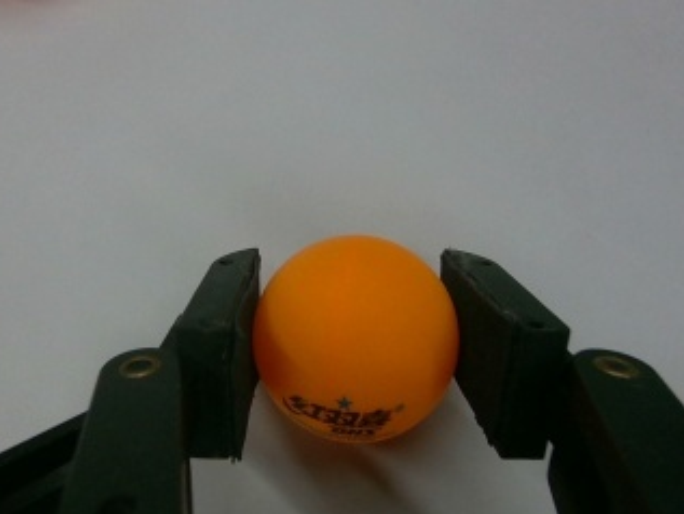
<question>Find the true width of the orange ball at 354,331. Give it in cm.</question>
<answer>Close to 3.4 cm.</answer>
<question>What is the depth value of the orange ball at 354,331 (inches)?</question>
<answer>About 2.7 in from the camera.</answer>
